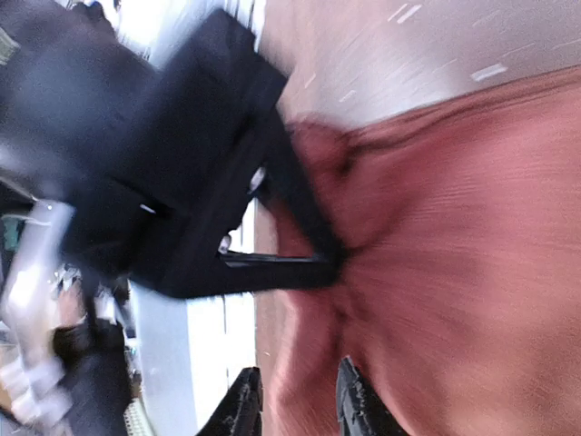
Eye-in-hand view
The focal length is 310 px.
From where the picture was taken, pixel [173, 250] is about 8 centimeters away.
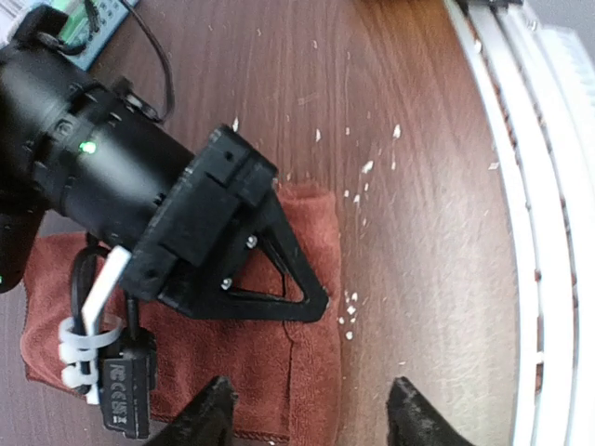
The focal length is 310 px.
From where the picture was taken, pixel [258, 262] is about 19 centimeters away.
